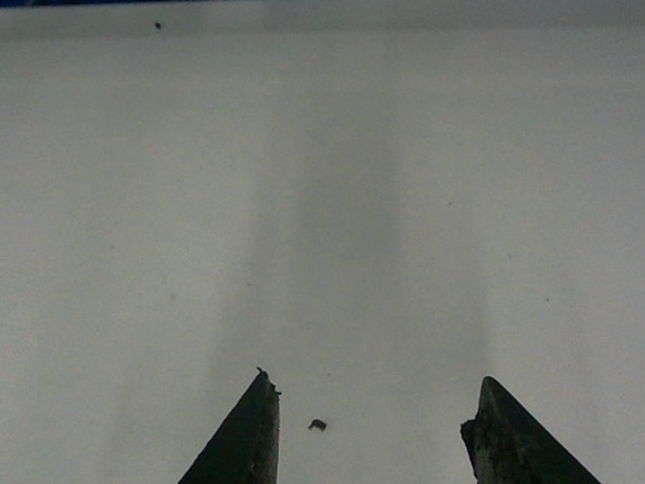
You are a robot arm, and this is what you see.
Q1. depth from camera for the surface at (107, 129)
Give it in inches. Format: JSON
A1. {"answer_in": 13}

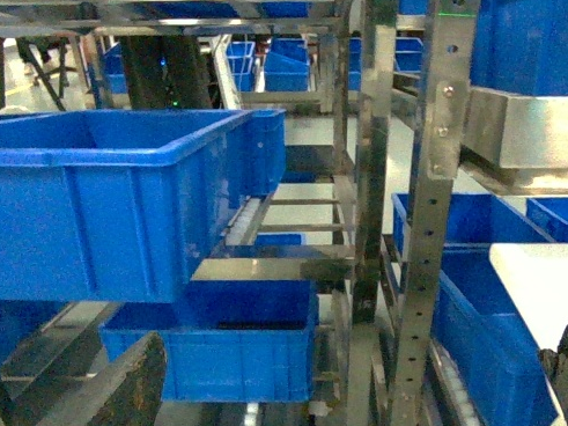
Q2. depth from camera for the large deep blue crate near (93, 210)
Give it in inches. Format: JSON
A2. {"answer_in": 19}

